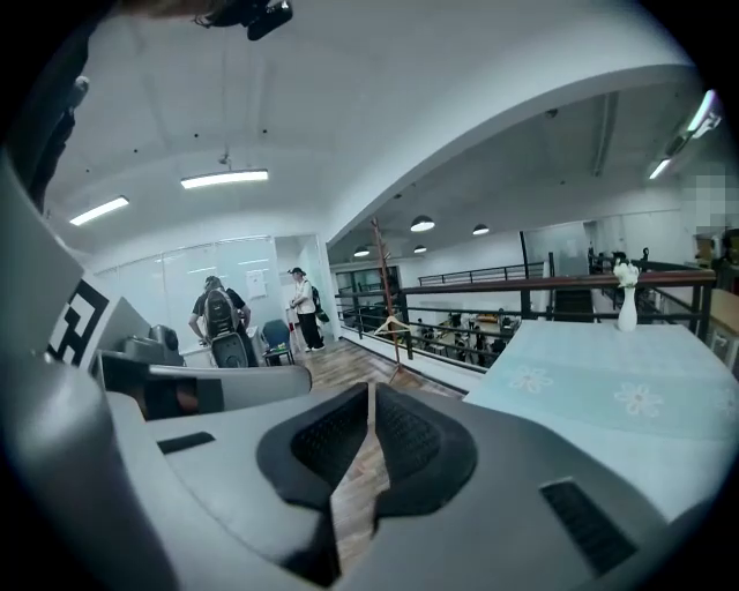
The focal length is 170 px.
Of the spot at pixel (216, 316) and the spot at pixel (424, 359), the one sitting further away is the spot at pixel (424, 359).
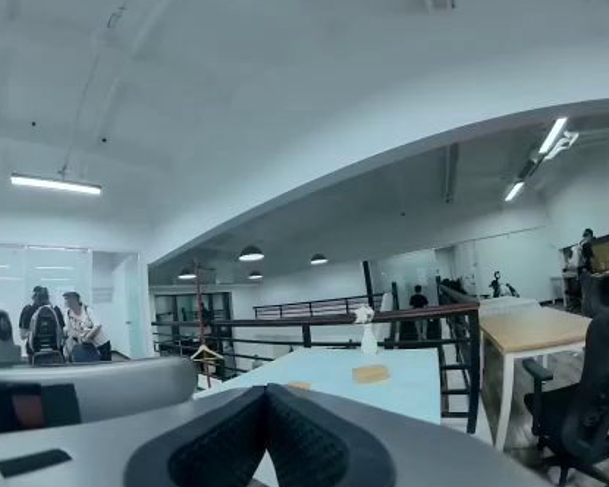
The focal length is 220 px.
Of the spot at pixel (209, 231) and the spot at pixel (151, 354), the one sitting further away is the spot at pixel (151, 354).
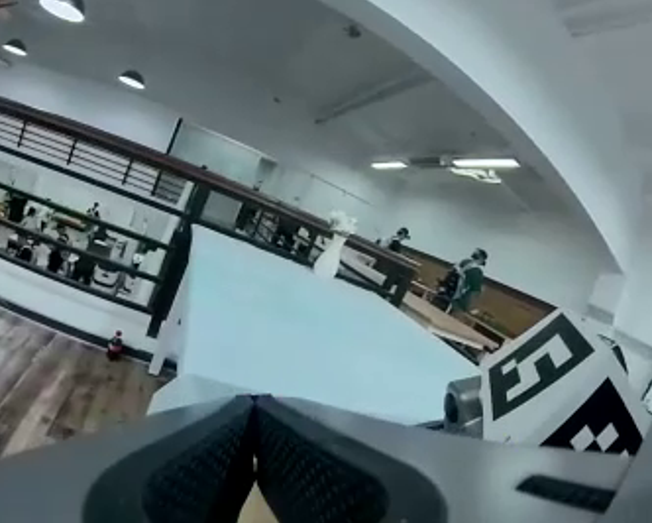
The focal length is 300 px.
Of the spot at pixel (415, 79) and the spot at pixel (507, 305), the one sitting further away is the spot at pixel (507, 305).
